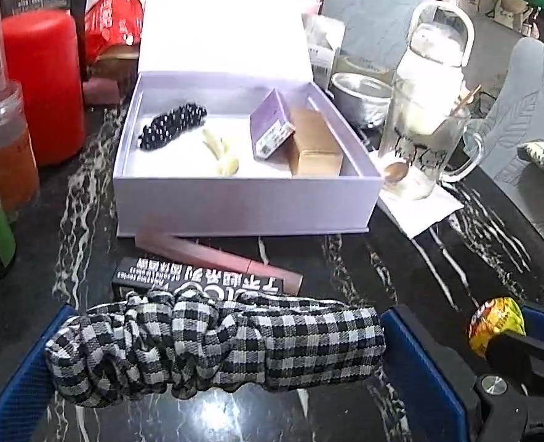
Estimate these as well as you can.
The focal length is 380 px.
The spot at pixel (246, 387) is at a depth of 22 cm.
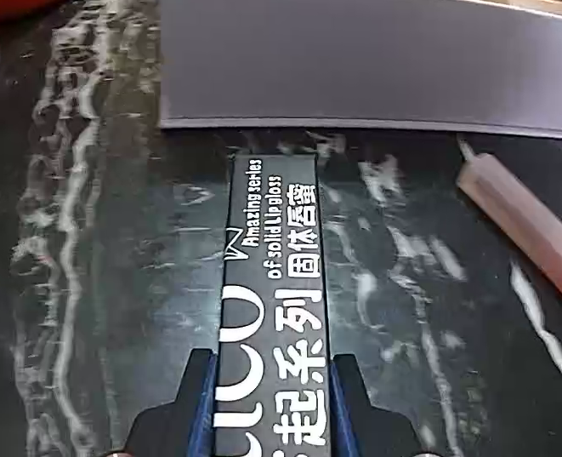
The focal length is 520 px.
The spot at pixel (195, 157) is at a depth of 18 cm.
